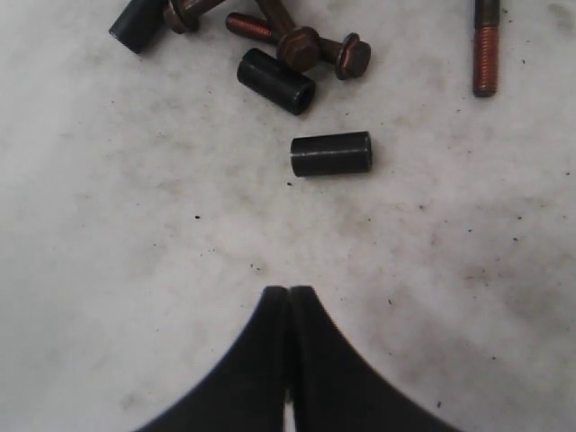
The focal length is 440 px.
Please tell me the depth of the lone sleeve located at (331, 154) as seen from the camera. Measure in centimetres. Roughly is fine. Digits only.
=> 19
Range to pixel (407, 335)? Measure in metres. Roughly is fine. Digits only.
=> 0.18
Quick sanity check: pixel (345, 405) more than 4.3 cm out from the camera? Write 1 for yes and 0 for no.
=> 1
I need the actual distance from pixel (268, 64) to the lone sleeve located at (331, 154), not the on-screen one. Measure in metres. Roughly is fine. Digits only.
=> 0.05
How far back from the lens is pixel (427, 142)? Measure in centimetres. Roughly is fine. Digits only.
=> 19
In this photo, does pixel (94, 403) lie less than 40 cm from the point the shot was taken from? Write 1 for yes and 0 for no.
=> 1
